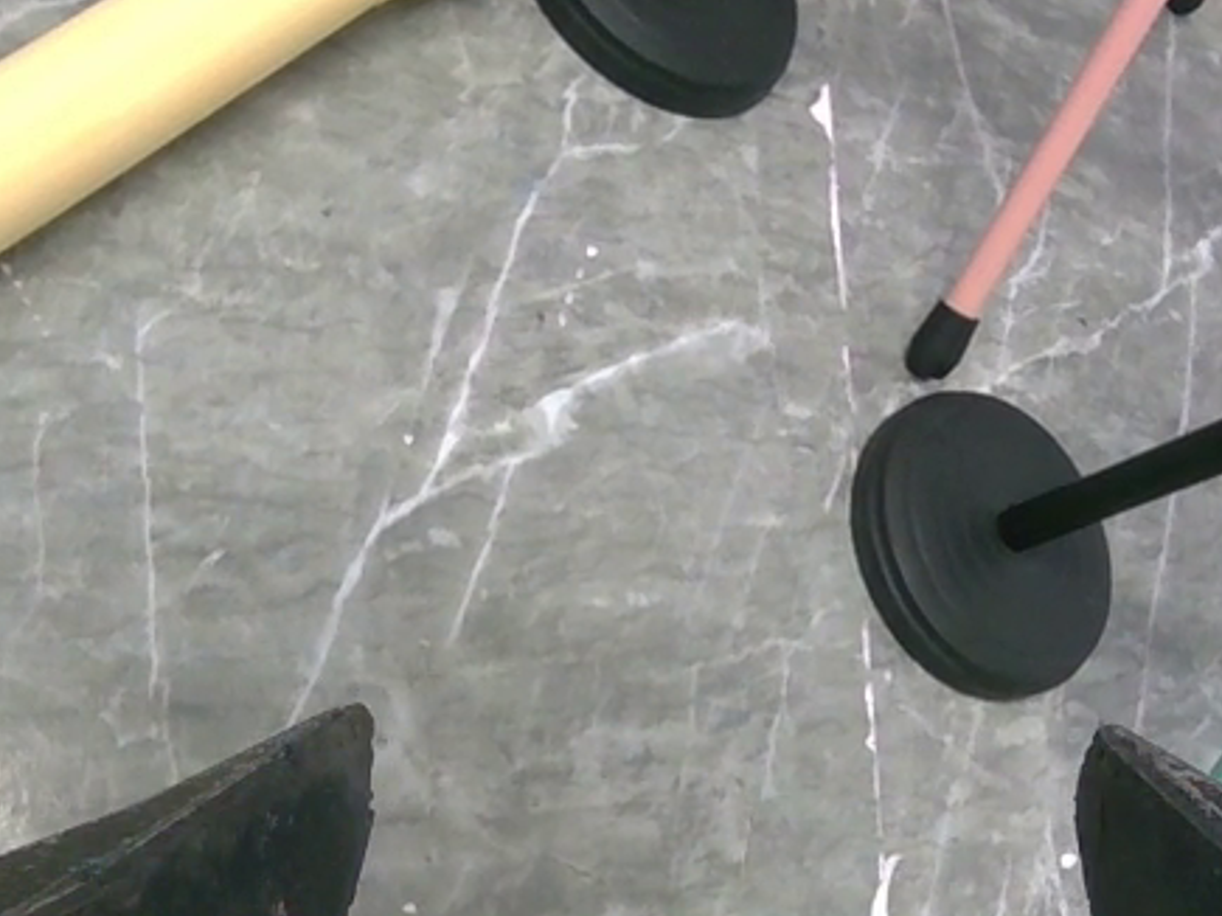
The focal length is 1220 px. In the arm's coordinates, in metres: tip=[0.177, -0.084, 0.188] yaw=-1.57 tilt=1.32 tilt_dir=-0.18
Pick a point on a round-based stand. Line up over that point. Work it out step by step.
Round-based stand: pixel (995, 613)
Spot straight below the gripper: (313, 898)
Gap right in the picture ≈ 0.209 m
Gap up in the picture ≈ 0.113 m
Picture right, in the arm's axes = (cos(yaw), sin(yaw)) = (cos(-1.57), sin(-1.57)) = (0.001, -1.000)
Picture up, in the arm's axes = (-sin(yaw), cos(yaw)) = (1.000, 0.001)
Move = gap right × picture right + gap up × picture up = 0.209 × (0.001, -1.000) + 0.113 × (1.000, 0.001) = (0.113, -0.209) m
Target = tip + move = (0.177, -0.084) + (0.113, -0.209) = (0.290, -0.293) m
Distance to move = √(0.113² + (-0.209)²) = 0.238 m
Lined up before moving (within 0.02 m)? 0.238 ≥ 0.02, so no
